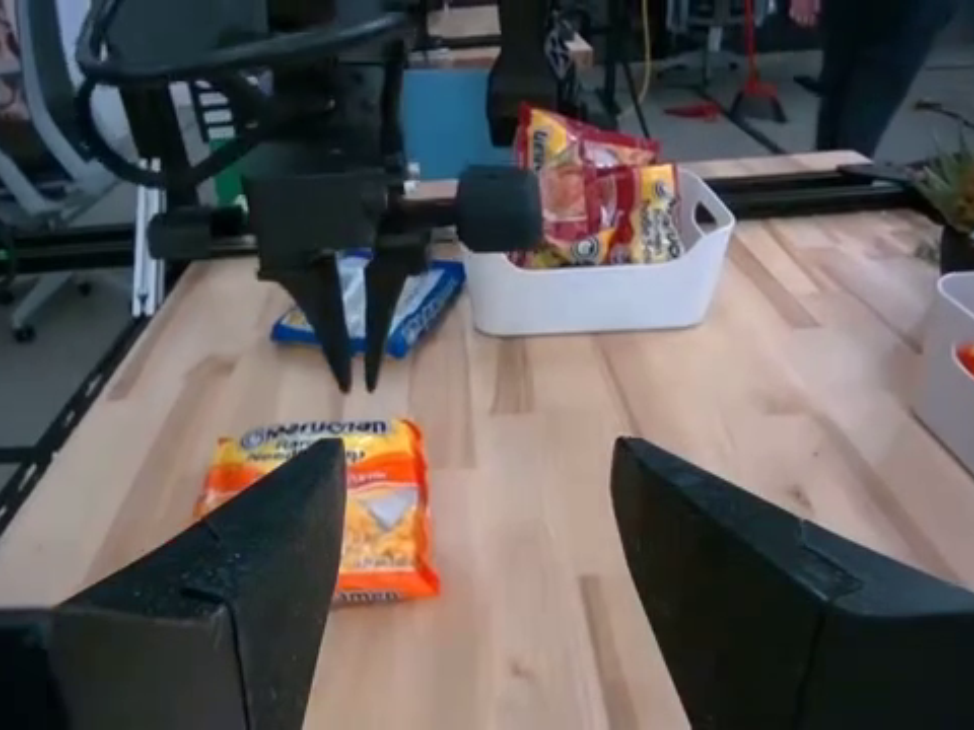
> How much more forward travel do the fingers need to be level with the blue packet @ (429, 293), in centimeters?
43 centimeters in the pointing direction.
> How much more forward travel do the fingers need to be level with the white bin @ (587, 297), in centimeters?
36 centimeters in the pointing direction.
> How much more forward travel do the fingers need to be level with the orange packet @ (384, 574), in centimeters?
16 centimeters in the pointing direction.
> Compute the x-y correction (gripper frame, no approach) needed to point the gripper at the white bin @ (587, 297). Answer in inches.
Aligning the claw with the white bin @ (587, 297) in the tool frame takes 4 inches right and 3 inches down.
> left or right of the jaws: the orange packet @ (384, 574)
The orange packet @ (384, 574)? left.
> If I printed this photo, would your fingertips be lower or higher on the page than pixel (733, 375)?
The fingertips are lower in the photo.
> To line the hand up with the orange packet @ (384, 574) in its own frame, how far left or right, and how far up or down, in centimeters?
Move the gripper 3 centimeters left and 15 centimeters down.
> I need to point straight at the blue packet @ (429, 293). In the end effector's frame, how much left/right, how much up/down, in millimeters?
To center the blue packet @ (429, 293) on the tool axis, the gripper moves 14 millimeters left and 83 millimeters down.
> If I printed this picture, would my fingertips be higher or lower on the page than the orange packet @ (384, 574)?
In the picture, the fingertips appear higher than the orange packet @ (384, 574).
